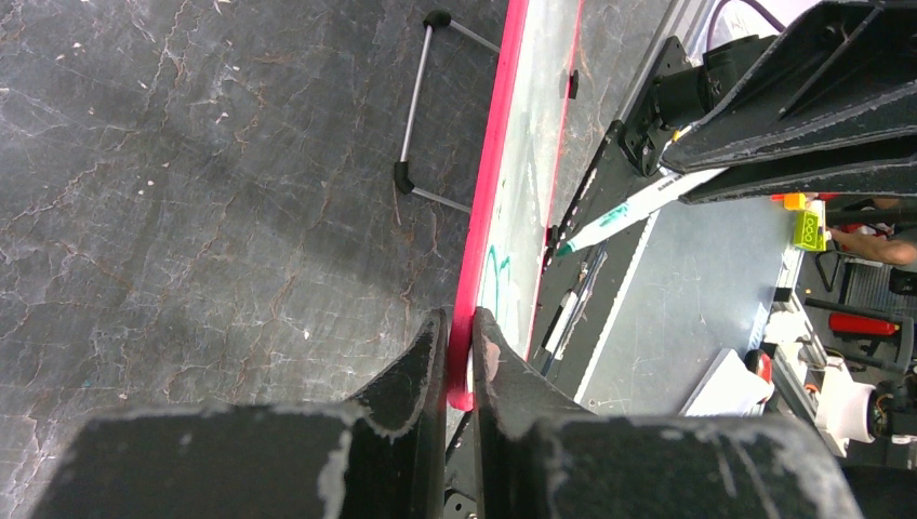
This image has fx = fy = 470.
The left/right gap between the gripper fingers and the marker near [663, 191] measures 0.079 meters to the right.
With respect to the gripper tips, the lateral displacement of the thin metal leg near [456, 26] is 0.003 meters to the left.
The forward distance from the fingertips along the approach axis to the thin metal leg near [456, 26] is 0.330 meters.
